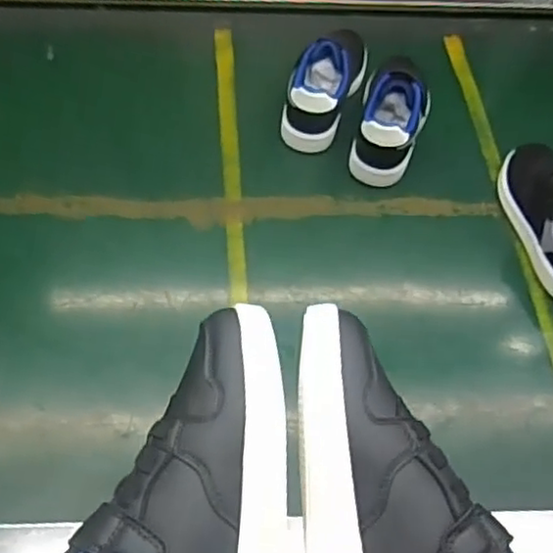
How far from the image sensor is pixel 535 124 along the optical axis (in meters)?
1.107

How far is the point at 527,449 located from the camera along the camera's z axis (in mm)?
666

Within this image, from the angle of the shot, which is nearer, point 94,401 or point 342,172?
point 94,401

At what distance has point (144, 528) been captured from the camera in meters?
0.284

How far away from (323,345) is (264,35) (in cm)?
81.5

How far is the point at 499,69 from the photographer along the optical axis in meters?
1.108

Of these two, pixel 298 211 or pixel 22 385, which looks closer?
pixel 22 385

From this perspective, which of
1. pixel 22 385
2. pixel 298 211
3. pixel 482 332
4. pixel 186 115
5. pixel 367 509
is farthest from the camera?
pixel 186 115

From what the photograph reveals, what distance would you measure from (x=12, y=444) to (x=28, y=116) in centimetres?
45.6

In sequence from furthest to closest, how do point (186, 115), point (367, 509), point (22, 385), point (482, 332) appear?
point (186, 115), point (482, 332), point (22, 385), point (367, 509)

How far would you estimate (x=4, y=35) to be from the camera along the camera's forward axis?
3.106 feet

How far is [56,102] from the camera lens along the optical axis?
0.892 m

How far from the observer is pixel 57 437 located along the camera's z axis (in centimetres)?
63.2

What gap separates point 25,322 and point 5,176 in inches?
8.67

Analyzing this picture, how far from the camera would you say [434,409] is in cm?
69.4

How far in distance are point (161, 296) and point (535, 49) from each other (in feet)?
2.485

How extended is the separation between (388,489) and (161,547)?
0.345 feet

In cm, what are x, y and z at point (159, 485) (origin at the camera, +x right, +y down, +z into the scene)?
(-5.3, 9.4, 29.6)

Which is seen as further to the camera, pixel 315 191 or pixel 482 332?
pixel 315 191

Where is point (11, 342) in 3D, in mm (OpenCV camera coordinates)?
(-275, 68, 677)

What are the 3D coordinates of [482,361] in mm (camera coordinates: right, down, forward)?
(221, 92, 726)

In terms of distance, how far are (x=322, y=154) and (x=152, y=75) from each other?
0.893ft

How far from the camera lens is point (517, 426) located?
2.234 feet
